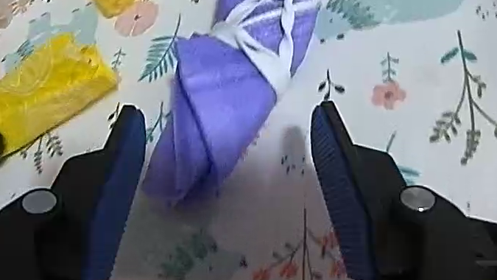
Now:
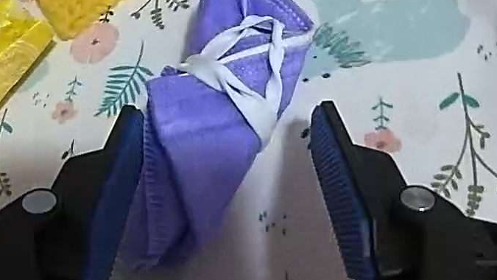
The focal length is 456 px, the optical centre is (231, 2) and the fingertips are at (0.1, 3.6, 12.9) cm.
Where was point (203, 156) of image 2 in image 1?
[224, 103]
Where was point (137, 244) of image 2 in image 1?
[165, 182]
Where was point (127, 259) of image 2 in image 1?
[165, 198]
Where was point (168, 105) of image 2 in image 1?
[192, 62]
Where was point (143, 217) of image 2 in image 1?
[171, 159]
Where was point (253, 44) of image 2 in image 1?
[268, 10]
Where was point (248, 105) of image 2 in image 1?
[263, 61]
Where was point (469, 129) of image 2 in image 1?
[467, 80]
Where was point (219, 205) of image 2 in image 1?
[243, 146]
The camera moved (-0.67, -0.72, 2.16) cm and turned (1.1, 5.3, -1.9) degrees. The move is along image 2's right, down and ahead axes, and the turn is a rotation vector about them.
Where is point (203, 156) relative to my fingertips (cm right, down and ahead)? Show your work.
Same point in image 1: (224, 103)
Lens distortion: too large to triangulate
Estimated depth ≈ 11.5 cm
Right of the camera ≈ -0.7 cm
Down from the camera ≈ 4.1 cm
Offset = (right, down, depth) − fingertips = (-0.7, 4.1, 11.5) − (0.1, 3.6, 12.9) = (-0.8, 0.5, -1.4) cm
Between the fingers? yes
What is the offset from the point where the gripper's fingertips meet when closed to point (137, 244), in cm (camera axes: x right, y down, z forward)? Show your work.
Same point in image 1: (165, 182)
Lens distortion: too large to triangulate
Estimated depth ≈ 11.1 cm
Right of the camera ≈ -2.6 cm
Down from the camera ≈ 6.7 cm
Offset = (right, down, depth) − fingertips = (-2.6, 6.7, 11.1) − (0.1, 3.6, 12.9) = (-2.7, 3.1, -1.8) cm
Between the fingers? no
